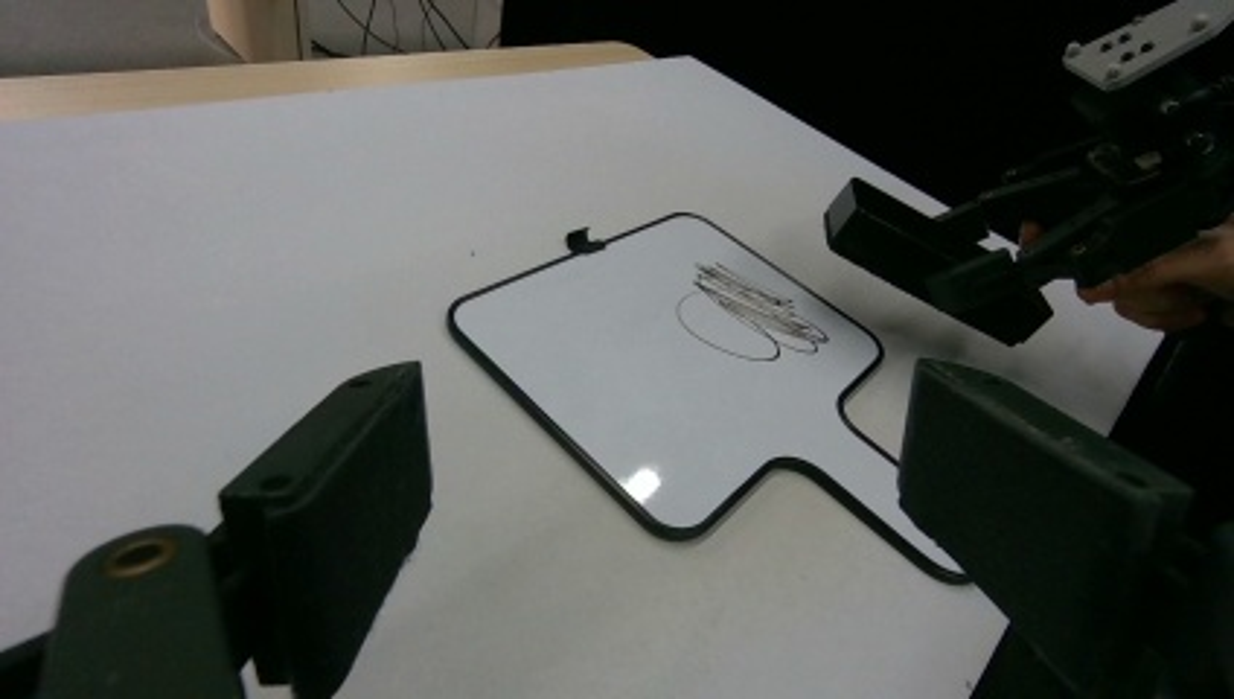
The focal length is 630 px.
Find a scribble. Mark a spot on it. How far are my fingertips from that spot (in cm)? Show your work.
Where the fingertips would meet: at (671, 391), depth ~ 11.4 cm
Scribble: at (755, 307), depth ~ 37.1 cm
Forward = object depth - fingertip depth = 37.1 - 11.4 = 25.7 cm
Right of the fingertips ~ 7.1 cm
Down from the fingertips ~ -3.2 cm
Distance = sqrt(forward**2 + right**2 + down**2) = sqrt(25.7**2 + 7.1**2 + (-3.2)**2) = 26.9 cm
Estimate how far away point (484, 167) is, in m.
0.422
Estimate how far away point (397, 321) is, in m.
0.301
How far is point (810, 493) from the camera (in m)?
0.282
